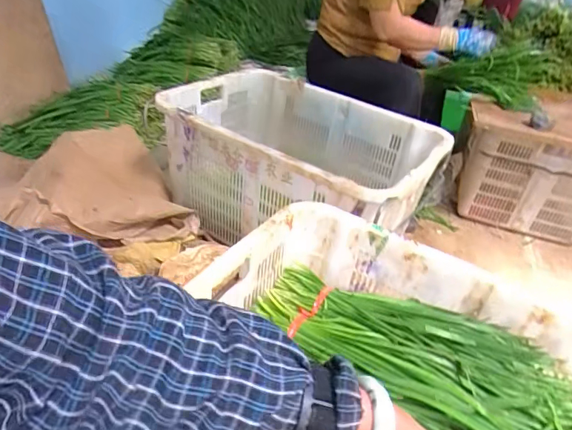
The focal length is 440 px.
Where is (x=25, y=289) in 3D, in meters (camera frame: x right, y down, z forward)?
(-0.129, 0.037, 0.221)

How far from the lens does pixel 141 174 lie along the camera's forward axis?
1182mm

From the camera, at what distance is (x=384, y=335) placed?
2.144 feet

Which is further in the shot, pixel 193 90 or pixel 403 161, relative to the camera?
pixel 403 161

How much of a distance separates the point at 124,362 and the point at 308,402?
128mm

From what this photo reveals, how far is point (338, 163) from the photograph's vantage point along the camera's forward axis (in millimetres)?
1268

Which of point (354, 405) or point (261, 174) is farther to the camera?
point (261, 174)

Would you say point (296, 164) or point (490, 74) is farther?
point (490, 74)

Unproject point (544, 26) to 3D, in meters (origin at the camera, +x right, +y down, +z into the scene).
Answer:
(0.810, -0.591, 1.394)

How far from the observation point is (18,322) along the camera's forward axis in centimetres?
21.2

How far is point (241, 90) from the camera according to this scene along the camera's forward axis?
1.147m

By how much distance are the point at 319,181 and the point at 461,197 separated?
0.695 m

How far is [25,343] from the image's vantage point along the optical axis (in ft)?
0.712

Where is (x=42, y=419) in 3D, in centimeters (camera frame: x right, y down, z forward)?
(-13.1, 11.0, 24.0)

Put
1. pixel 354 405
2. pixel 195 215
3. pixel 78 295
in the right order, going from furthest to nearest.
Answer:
pixel 195 215 > pixel 354 405 > pixel 78 295

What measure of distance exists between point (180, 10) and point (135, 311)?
5.935 ft

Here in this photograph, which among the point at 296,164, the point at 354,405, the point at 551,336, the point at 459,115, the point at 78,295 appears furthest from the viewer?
the point at 459,115

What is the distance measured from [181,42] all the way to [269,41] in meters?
0.333

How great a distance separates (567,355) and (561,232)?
0.813 m

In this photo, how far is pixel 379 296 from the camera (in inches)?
29.98

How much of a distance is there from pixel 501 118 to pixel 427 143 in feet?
0.802

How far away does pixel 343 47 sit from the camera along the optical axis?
3.991 feet

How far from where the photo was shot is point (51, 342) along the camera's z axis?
0.743 feet
